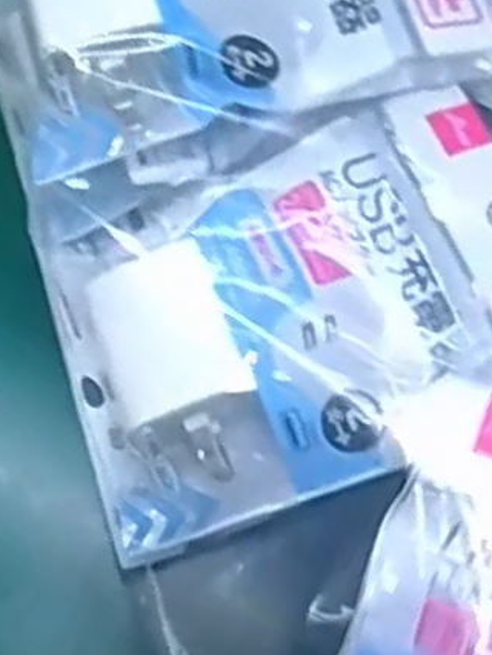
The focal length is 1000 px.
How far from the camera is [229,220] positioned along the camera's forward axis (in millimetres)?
282

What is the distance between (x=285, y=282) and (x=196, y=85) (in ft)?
0.193

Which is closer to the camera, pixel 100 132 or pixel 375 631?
pixel 375 631

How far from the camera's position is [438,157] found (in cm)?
27.8

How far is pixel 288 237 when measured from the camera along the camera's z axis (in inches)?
10.95

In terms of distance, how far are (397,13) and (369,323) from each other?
3.30 inches

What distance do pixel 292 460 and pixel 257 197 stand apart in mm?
76

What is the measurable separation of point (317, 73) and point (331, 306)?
63 millimetres

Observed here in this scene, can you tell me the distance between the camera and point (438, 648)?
0.221 metres

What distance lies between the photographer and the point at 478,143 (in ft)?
0.917

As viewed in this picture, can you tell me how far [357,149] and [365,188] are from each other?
0.012m

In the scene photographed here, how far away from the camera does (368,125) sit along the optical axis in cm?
28.4

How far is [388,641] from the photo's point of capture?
0.221 m

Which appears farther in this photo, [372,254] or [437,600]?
[372,254]

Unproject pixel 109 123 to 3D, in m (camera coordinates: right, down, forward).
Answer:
(-0.037, -0.056, 0.271)

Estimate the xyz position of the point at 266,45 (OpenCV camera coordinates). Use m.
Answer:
(0.005, -0.076, 0.272)

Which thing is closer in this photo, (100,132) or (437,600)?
(437,600)

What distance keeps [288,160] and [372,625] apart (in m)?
0.132

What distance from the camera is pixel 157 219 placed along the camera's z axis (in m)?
0.311

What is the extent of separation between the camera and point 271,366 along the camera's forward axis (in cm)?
26.0

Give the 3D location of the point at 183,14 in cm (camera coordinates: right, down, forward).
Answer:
(-1.7, -8.4, 27.0)
